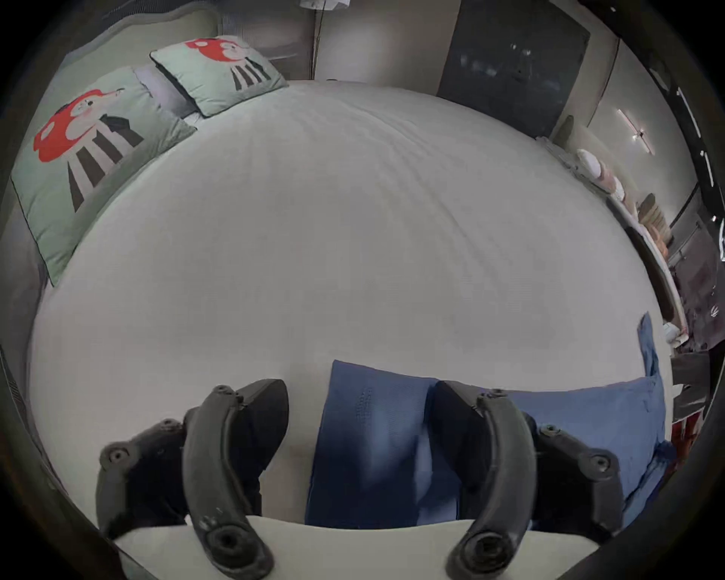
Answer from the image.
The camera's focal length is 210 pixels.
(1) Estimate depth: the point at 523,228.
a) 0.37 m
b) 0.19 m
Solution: b
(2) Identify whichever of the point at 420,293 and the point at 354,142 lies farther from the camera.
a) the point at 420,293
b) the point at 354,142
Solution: b
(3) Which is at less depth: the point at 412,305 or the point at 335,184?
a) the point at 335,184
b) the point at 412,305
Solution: b
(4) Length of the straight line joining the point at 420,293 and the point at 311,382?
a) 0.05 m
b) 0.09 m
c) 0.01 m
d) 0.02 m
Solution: b
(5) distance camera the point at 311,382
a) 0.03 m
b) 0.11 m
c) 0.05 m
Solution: b
